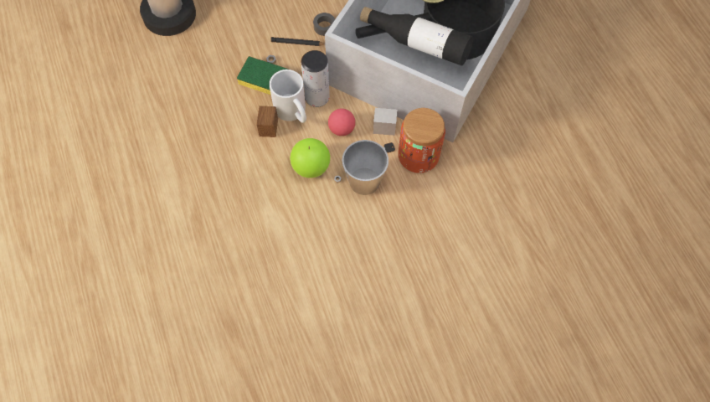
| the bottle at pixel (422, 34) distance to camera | 4.5 feet |
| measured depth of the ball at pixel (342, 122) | 4.7 feet |
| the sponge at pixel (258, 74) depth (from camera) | 4.9 feet |
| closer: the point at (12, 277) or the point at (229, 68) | the point at (12, 277) |
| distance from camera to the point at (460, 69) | 5.1 feet |
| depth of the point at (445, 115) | 4.6 feet |
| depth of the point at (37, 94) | 5.0 feet |
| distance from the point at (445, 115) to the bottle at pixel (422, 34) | 0.5 feet |
